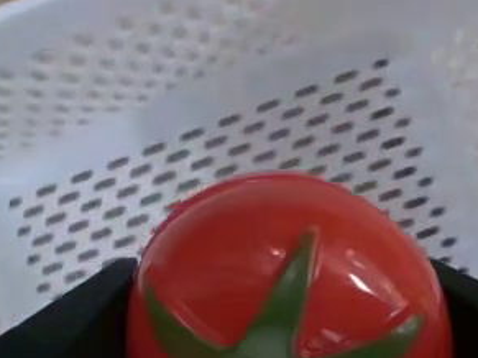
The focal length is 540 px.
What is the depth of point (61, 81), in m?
0.148
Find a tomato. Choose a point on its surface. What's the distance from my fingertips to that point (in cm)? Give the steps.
Where the fingertips would meet: at (282, 281), depth ≈ 10.9 cm
Tomato: at (291, 355), depth ≈ 7.7 cm
Forward = object depth − fingertip depth = 7.7 − 10.9 = -3.2 cm
Right of the fingertips ≈ -0.2 cm
Down from the fingertips ≈ 0.5 cm
Straight-line distance = √(forward² + right² + down²) = √((-3.2)² + (-0.2)² + 0.5²) = 3.2 cm
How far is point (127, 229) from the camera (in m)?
0.194
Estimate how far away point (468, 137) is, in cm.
17.6
